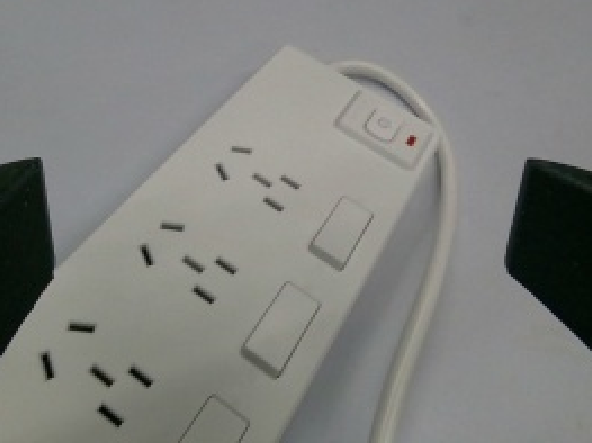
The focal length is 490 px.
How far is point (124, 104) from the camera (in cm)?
23.4
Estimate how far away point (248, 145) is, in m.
0.198
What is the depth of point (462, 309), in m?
0.201
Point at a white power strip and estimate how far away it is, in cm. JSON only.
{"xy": [165, 351], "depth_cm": 14.8}
